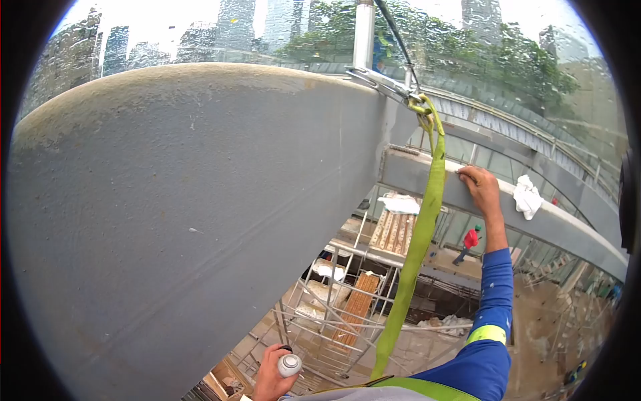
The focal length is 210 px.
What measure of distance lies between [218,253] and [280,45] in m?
1.384

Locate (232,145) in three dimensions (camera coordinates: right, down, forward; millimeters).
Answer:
(-55, -34, 116)

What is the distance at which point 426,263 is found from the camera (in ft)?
17.647

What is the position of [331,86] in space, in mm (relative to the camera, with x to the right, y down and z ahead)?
(11, -124, 198)

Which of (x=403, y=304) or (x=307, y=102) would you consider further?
(x=403, y=304)

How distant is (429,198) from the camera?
1.167ft

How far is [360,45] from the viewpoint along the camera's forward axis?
0.372 meters

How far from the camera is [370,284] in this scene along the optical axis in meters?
3.414

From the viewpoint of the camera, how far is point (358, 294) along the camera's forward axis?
3.338 meters

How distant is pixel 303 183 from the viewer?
0.687 feet

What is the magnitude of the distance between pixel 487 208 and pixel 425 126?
0.755ft

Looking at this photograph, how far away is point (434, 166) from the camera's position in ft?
1.084

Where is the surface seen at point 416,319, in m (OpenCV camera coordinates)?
(4.034, 5.012, 6.964)

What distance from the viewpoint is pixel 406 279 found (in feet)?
1.421

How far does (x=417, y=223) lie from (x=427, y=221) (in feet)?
0.074

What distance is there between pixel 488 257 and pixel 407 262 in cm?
20.1

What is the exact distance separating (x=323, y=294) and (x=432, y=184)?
2.491 meters

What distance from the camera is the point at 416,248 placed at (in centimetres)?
40.8

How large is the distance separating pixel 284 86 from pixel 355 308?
11.563 ft
